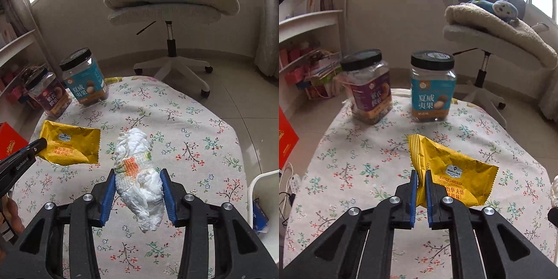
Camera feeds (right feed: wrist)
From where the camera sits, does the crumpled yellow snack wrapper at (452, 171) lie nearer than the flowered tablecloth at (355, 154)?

Yes.

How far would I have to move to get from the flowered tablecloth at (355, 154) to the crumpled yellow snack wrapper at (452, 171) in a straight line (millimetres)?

approx 207 mm

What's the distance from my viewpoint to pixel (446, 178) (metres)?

It's roughly 0.140 m from the lens.

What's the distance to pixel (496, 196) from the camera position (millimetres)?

206 mm from the camera.

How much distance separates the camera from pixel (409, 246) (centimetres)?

Maybe 15.2 cm.

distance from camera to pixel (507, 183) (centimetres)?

It's 22.2 cm away.

